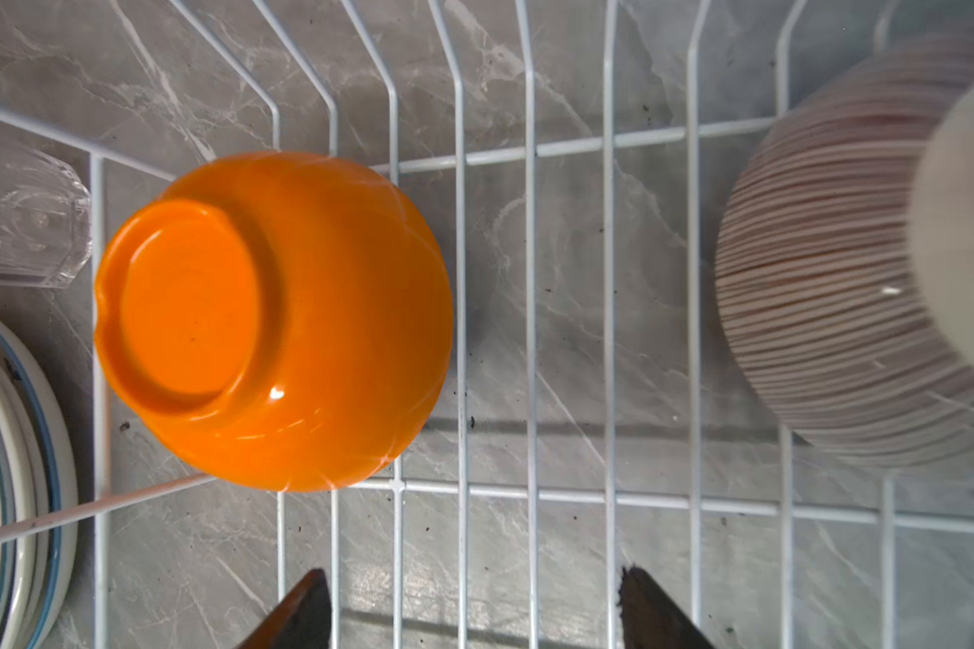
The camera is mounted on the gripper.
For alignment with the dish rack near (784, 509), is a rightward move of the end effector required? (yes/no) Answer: Yes
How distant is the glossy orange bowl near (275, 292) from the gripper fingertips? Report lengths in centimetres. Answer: 8.2
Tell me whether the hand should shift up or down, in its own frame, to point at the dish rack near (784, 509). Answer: down
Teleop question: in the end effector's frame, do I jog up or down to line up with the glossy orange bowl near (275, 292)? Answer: up
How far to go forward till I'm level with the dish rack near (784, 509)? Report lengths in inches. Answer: 1.7
